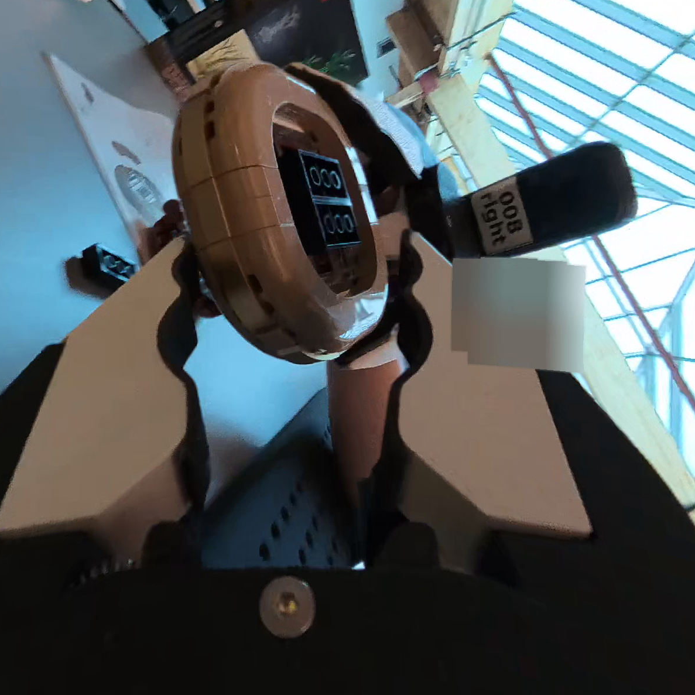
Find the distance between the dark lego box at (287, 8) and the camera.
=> 52.5 cm
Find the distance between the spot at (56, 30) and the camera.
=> 28.7 cm
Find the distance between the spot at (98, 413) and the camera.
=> 7.6 cm
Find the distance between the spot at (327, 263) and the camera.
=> 15.4 cm
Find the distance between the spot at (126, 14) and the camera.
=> 50.0 cm
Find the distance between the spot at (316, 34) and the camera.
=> 57.4 cm
